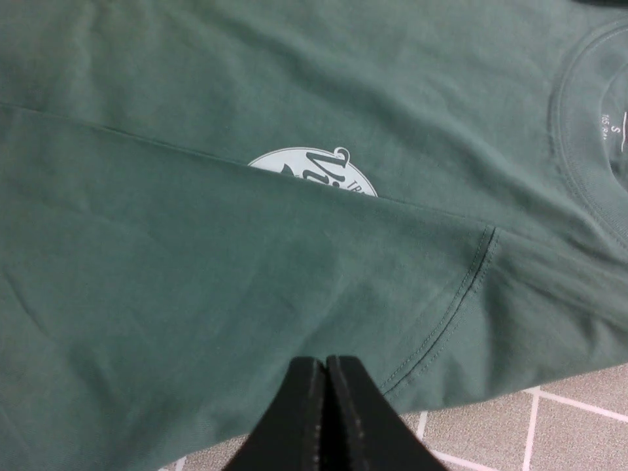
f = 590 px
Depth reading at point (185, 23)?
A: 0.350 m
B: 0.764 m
A
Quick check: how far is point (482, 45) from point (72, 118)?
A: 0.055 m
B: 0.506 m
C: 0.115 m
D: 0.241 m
D
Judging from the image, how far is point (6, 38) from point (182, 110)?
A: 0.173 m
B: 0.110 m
B
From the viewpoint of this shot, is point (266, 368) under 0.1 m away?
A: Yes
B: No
B
